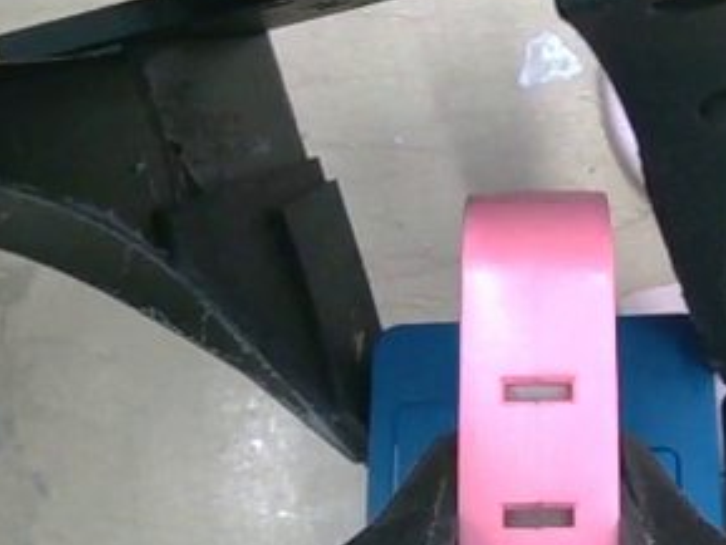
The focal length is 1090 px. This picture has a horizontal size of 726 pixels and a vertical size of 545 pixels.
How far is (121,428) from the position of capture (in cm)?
29.9

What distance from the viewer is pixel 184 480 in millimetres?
290

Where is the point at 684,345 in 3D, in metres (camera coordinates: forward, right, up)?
(0.172, 0.053, -0.012)

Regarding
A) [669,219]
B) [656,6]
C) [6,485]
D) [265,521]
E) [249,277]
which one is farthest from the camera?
[6,485]

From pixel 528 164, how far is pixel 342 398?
12.0 centimetres

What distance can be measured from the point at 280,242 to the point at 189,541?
13.0 cm

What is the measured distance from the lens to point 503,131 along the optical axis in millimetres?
291

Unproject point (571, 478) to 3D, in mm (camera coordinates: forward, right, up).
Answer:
(108, 21, -21)

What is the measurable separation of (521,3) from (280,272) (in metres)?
0.153

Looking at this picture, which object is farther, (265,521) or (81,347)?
(81,347)

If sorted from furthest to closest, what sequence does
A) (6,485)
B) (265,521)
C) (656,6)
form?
(6,485) > (265,521) > (656,6)

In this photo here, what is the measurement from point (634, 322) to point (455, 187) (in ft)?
0.399

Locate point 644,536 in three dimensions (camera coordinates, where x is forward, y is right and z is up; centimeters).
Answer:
(9.8, 2.6, -2.4)

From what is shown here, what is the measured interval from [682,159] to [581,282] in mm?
28

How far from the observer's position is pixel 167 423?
29.6 cm

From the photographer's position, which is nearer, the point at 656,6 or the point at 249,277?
the point at 656,6

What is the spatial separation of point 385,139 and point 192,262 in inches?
5.90

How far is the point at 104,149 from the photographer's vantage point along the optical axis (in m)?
0.149

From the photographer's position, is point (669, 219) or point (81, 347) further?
point (81, 347)

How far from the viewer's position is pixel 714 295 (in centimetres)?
15.5

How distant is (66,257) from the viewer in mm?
154

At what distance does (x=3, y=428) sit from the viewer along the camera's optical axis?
308 millimetres

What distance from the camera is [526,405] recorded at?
0.363ft
